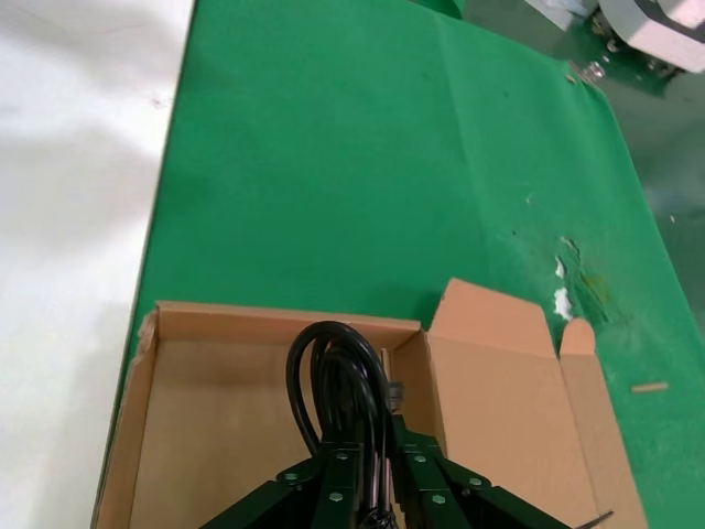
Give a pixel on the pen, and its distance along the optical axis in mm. not visible
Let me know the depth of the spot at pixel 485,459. roughly 289 mm
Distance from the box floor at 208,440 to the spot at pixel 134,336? roughly 82 mm
